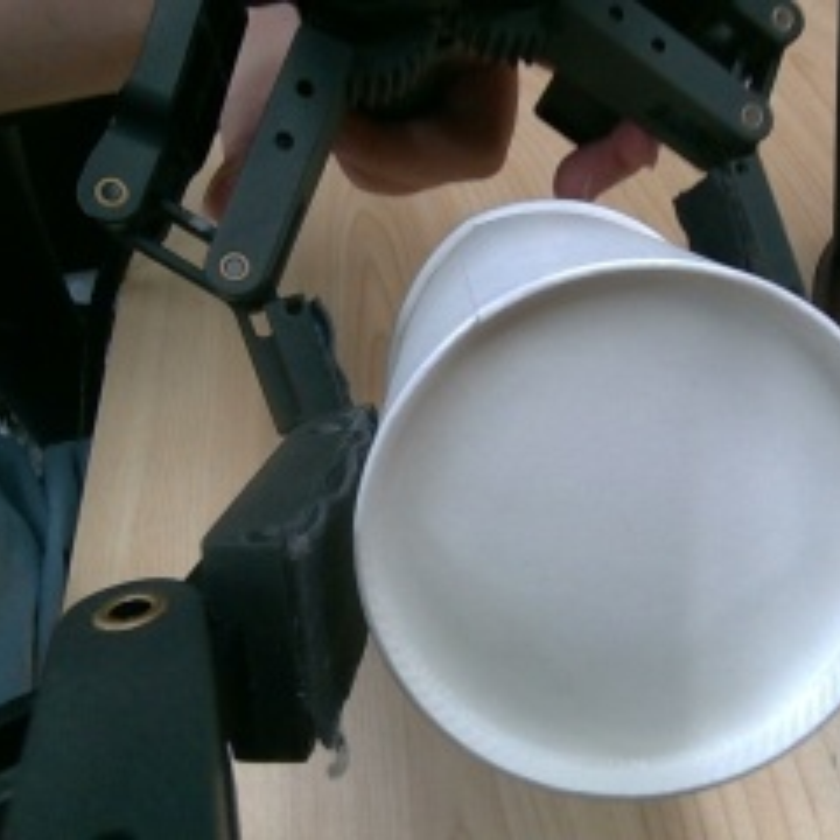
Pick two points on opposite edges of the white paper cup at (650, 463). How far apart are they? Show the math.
Actual size ≈ 5.4 cm
Edge pixels: (577, 789), (698, 256)
Size in the image = √((698 - 577)² + (789 - 256)²) = 547 px
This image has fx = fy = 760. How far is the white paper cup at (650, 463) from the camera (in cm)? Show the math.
Depth = focal length × actual size / size in the image = 760 × 5.4 / 547 = 7.5 cm
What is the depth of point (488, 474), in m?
0.075
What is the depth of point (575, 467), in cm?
7.6
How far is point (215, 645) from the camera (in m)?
0.066
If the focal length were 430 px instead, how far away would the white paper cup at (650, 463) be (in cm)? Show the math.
Depth = focal length × actual size / size in the image = 430 × 5.4 / 547 = 4.2 cm
